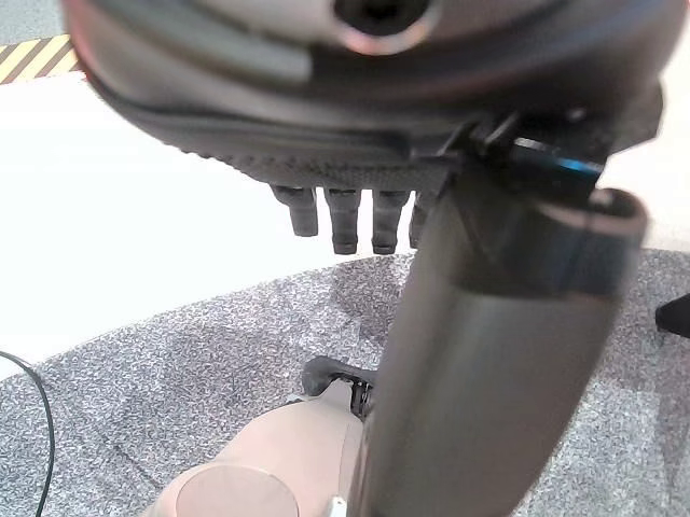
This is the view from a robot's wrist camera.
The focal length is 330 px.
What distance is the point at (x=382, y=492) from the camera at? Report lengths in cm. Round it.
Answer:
approximately 9 cm
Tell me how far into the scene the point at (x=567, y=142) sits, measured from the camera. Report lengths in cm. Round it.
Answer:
approximately 6 cm
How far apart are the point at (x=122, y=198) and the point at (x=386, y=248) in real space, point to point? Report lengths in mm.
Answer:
approximately 531 mm
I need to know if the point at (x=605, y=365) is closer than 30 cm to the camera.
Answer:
no
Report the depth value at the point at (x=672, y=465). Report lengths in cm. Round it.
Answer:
approximately 48 cm
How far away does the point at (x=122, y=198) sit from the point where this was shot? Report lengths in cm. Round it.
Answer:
approximately 53 cm
